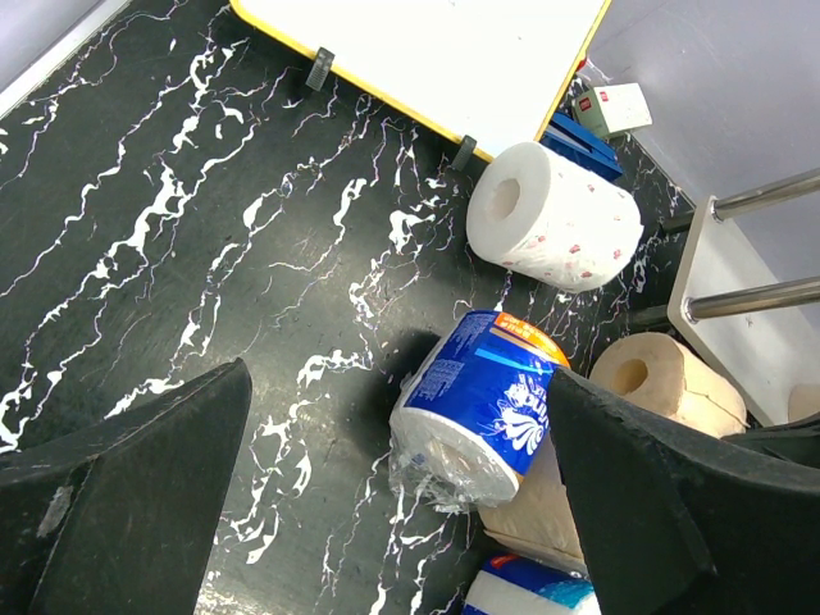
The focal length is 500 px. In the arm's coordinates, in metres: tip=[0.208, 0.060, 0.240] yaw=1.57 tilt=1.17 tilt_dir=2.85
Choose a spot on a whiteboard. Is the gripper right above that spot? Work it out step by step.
Whiteboard: pixel (482, 69)
Spot straight below the gripper: (213, 398)
Error right in the image ≈ 0.190 m
Error up in the image ≈ 0.286 m
Image right, in the arm's axes = (cos(yaw), sin(yaw)) = (cos(1.57), sin(1.57)) = (0.001, 1.000)
Image up, in the arm's axes = (-sin(yaw), cos(yaw)) = (-1.000, 0.001)
Move = error right * image right + error up * image up = 0.190 * (0.001, 1.000) + 0.286 * (-1.000, 0.001) = (-0.286, 0.190) m
Target = tip + move = (0.208, 0.060) + (-0.286, 0.190) = (-0.078, 0.250) m
Length of the move = sqrt((-0.286)^2 + 0.190^2) = 0.343 m
Lined up (within 0.02 m)? 0.343 >= 0.02, so no
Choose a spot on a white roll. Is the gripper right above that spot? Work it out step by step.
White roll: pixel (547, 221)
Spot straight below the gripper: (213, 398)
Error right in the image ≈ 0.223 m
Error up in the image ≈ 0.141 m
Image right, in the arm's axes = (cos(yaw), sin(yaw)) = (cos(1.57), sin(1.57)) = (0.001, 1.000)
Image up, in the arm's axes = (-sin(yaw), cos(yaw)) = (-1.000, 0.001)
Move = error right * image right + error up * image up = 0.223 * (0.001, 1.000) + 0.141 * (-1.000, 0.001) = (-0.141, 0.223) m
Target = tip + move = (0.208, 0.060) + (-0.141, 0.223) = (0.067, 0.283) m
Length of the move = sqrt((-0.141)^2 + 0.223^2) = 0.264 m
Lined up (within 0.02 m)? 0.264 >= 0.02, so no
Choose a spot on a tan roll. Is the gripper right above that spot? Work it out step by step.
Tan roll: pixel (647, 368)
Spot straight below the gripper: (213, 398)
Error right in the image ≈ 0.383 m
Error up in the image ≈ 0.034 m
Image right, in the arm's axes = (cos(yaw), sin(yaw)) = (cos(1.57), sin(1.57)) = (0.001, 1.000)
Image up, in the arm's axes = (-sin(yaw), cos(yaw)) = (-1.000, 0.001)
Move = error right * image right + error up * image up = 0.383 * (0.001, 1.000) + 0.034 * (-1.000, 0.001) = (-0.034, 0.383) m
Target = tip + move = (0.208, 0.060) + (-0.034, 0.383) = (0.174, 0.443) m
Length of the move = sqrt((-0.034)^2 + 0.383^2) = 0.385 m
Lined up (within 0.02 m)? 0.385 >= 0.02, so no
